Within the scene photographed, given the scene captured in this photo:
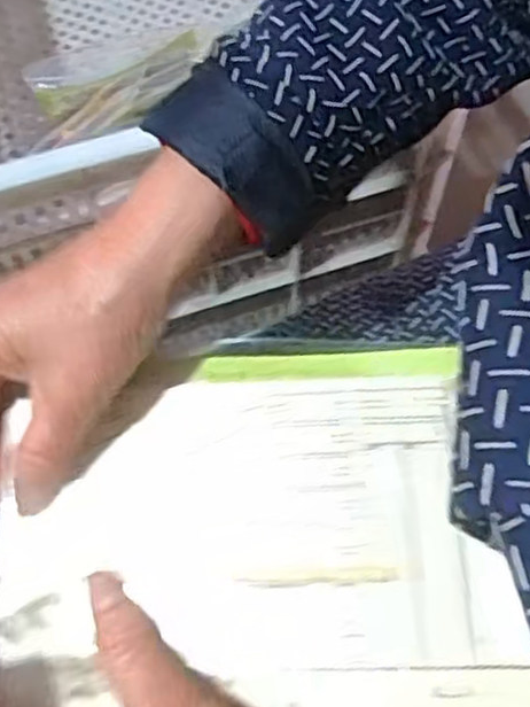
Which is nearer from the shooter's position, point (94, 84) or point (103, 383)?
point (103, 383)

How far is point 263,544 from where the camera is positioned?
1.095ft

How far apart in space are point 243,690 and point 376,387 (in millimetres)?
119

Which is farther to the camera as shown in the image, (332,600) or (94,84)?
(94,84)

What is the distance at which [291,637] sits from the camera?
32.5 cm

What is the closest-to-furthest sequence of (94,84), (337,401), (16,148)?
(337,401)
(94,84)
(16,148)

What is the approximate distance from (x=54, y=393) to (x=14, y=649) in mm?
97

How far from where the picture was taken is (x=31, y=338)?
1.006 ft

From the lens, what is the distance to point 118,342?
0.307 m

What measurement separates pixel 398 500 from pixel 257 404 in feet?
0.214

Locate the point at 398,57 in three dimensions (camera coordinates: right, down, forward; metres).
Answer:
(0.052, -0.113, 0.304)

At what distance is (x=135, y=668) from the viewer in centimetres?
30.6

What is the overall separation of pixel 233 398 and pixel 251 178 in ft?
0.304

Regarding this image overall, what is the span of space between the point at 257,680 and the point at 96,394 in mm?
116

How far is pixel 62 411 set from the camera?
1.034 ft

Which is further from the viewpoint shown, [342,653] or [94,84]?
[94,84]

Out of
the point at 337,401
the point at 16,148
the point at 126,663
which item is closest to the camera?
the point at 126,663

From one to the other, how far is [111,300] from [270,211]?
0.069m

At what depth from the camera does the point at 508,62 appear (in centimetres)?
33.5

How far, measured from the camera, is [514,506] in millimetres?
177

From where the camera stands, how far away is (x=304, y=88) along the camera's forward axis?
0.978ft

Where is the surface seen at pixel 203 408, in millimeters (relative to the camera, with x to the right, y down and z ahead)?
(-25, 21, 345)

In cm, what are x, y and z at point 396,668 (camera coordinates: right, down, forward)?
(4.6, 10.9, 32.0)
